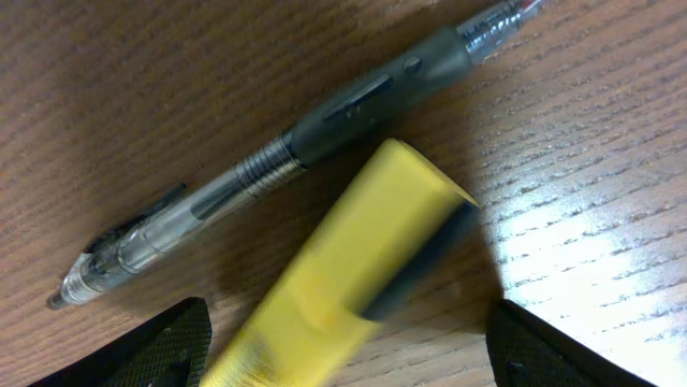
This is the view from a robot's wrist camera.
For the jaws to reach the yellow marker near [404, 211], they need to travel 0.5 inches right, 1.5 inches up and 0.3 inches back.
